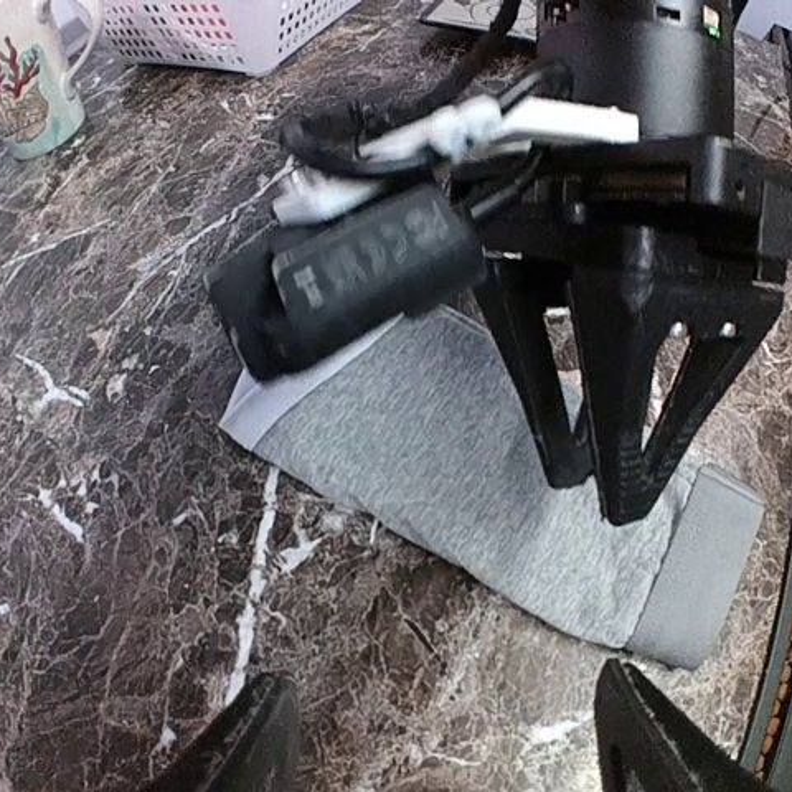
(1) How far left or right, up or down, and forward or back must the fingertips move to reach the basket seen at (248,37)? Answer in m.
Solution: left: 0.141; up: 0.190; forward: 0.356
